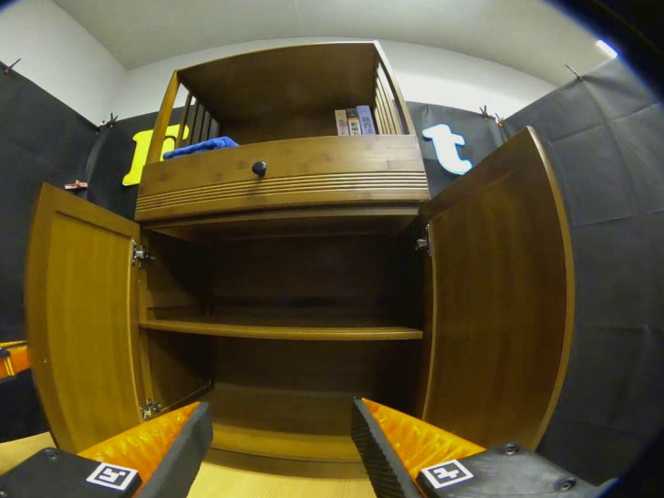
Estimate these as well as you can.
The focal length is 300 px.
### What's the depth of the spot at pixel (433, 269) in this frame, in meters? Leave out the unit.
0.436

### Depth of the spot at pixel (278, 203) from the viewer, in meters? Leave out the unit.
0.484

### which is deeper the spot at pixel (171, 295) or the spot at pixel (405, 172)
spot at pixel (171, 295)

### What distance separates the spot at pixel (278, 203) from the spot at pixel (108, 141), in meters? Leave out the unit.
1.186

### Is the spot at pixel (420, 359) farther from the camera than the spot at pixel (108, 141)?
No.

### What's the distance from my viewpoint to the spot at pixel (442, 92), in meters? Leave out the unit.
1.310

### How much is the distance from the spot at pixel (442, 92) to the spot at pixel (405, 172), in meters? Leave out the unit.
1.270

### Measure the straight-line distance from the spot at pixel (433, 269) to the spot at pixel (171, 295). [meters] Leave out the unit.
0.583

